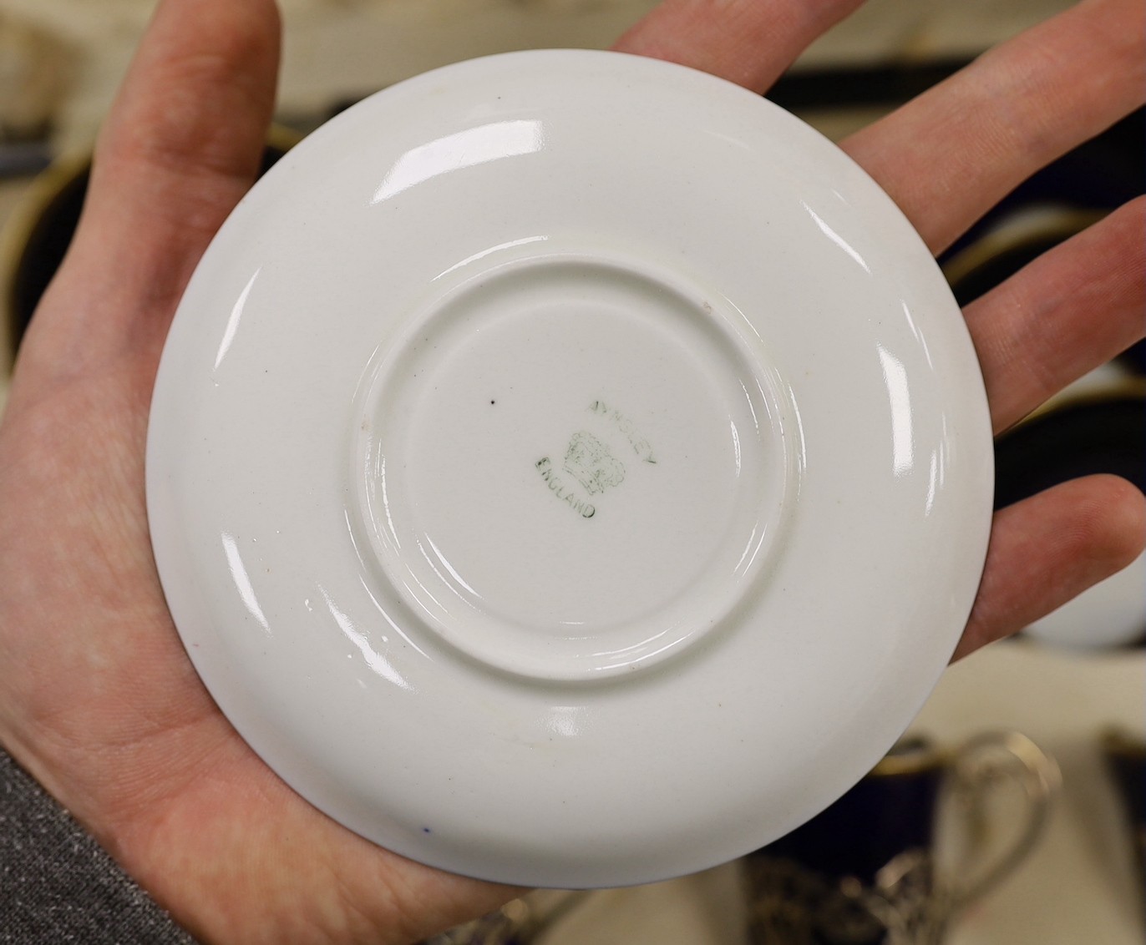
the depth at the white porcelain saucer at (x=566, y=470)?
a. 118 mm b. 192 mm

b. 192 mm

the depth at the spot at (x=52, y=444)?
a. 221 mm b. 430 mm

a. 221 mm

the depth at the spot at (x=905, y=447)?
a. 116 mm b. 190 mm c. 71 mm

b. 190 mm

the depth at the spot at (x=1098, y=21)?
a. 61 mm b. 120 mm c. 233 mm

c. 233 mm

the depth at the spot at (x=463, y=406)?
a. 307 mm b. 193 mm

b. 193 mm

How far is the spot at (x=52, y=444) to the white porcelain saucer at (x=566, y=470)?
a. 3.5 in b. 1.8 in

a. 3.5 in

